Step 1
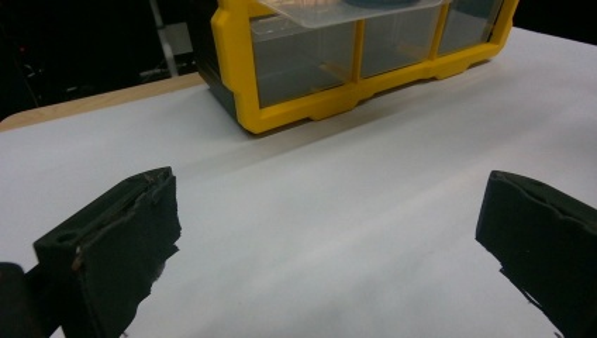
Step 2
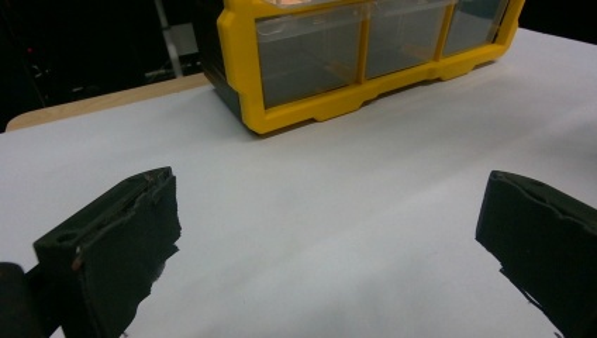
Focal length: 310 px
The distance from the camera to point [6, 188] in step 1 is 25.2cm.
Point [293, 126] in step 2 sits 31.8cm from the camera.
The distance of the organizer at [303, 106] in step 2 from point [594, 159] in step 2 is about 26.2cm.
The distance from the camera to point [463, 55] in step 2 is 39.2cm.
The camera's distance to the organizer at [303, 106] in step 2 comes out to 30.1cm.
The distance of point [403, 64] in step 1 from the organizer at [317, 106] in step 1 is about 13.2cm.
